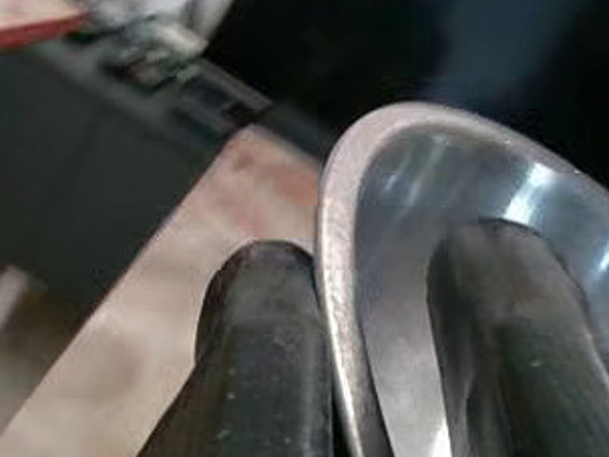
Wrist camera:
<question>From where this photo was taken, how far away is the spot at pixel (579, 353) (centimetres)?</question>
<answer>It's 6.8 cm away.</answer>
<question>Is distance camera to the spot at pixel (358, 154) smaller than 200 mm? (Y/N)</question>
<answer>Y</answer>
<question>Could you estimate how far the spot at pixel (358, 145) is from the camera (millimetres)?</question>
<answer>Somewhere near 126 mm.</answer>
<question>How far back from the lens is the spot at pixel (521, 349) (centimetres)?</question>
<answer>Maybe 7.0 cm.</answer>
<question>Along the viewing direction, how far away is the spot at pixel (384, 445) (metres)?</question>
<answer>Depth: 0.076 m.</answer>
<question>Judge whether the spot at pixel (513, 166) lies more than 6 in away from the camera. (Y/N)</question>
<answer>Y</answer>
